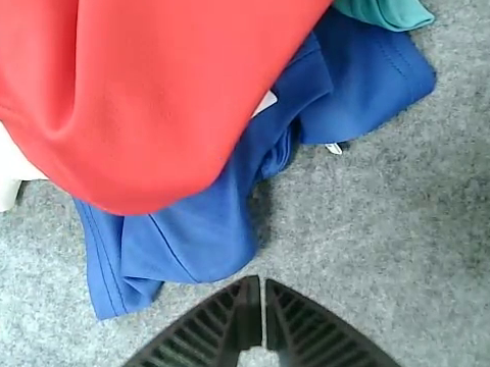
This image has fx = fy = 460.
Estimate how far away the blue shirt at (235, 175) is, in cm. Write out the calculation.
Actual span ~ 21.7 cm
Opposite edges: (88, 286), (412, 44)
Span in pixels = sqrt((412 - 88)**2 + (286 - 44)**2) = 404 px
Distance from the camera = focal length * actual span / span in pixels = 460 * 21.7 / 404 = 24.7 cm
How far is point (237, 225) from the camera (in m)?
0.224
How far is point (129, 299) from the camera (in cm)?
25.7
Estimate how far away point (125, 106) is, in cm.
13.2
